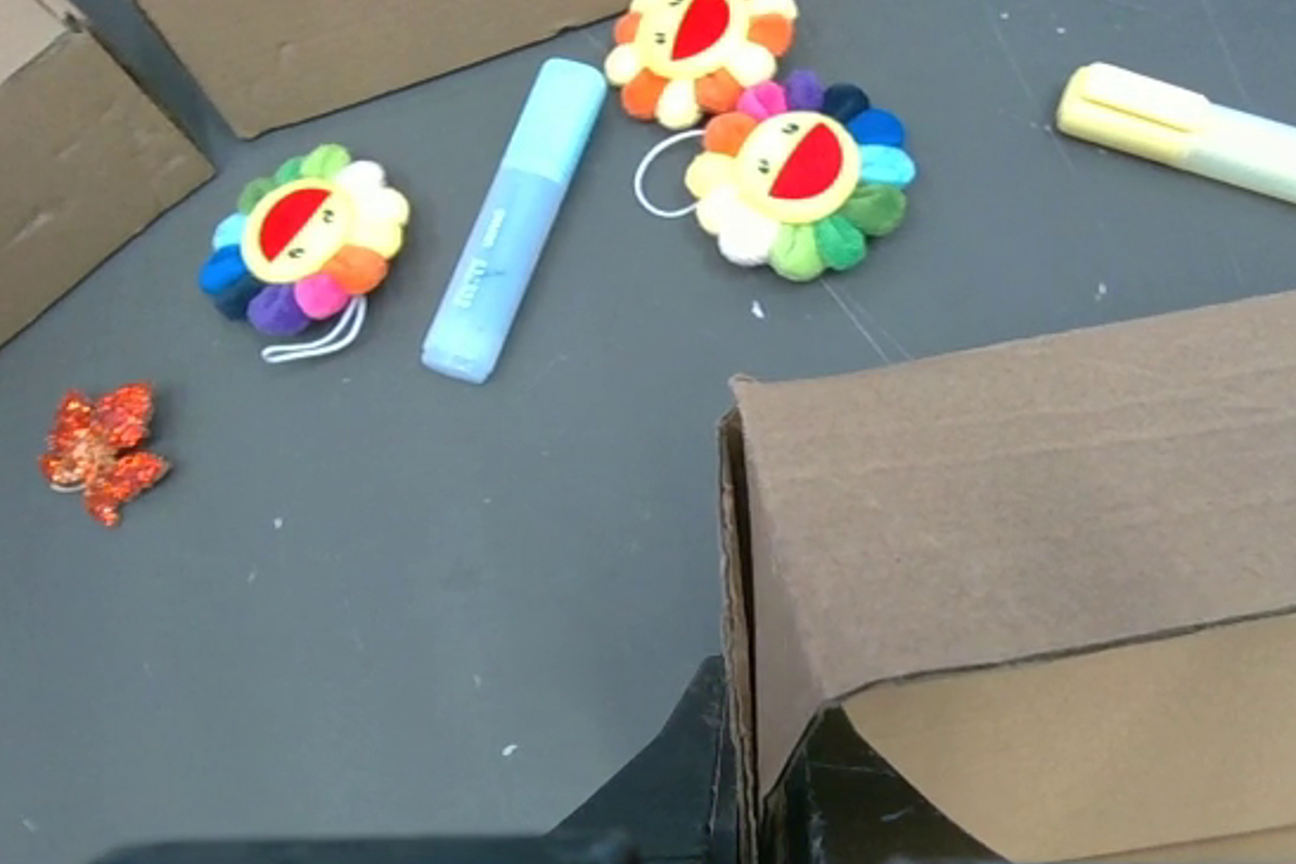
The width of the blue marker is 2 cm.
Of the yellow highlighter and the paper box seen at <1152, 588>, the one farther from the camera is the yellow highlighter.
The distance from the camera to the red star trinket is 29 cm.
